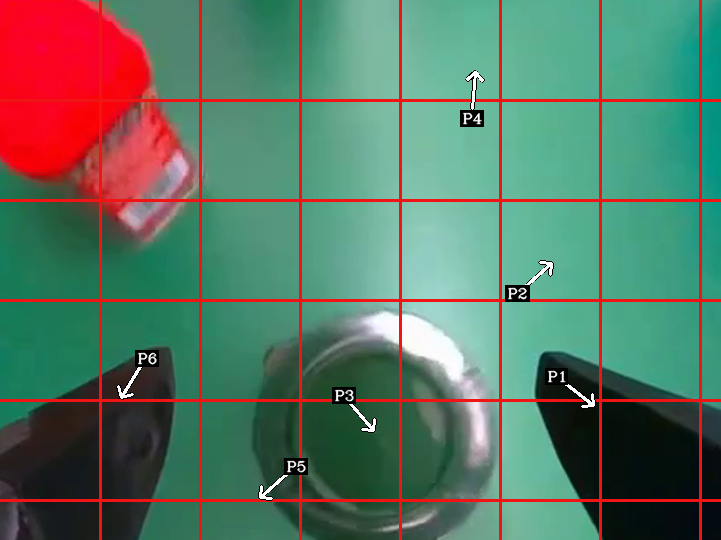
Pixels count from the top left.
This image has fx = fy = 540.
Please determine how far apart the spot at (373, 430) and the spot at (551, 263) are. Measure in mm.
Looks like 149 mm.
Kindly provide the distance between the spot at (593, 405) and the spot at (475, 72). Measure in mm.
Best guess: 185 mm.
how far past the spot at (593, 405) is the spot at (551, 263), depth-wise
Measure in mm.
134 mm more distance.
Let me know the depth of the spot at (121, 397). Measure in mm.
Close to 78 mm.
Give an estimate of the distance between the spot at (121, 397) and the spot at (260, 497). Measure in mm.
About 135 mm apart.
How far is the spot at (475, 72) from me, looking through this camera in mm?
Somewhere near 243 mm.
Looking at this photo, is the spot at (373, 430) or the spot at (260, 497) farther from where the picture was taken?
The spot at (260, 497) is further away.
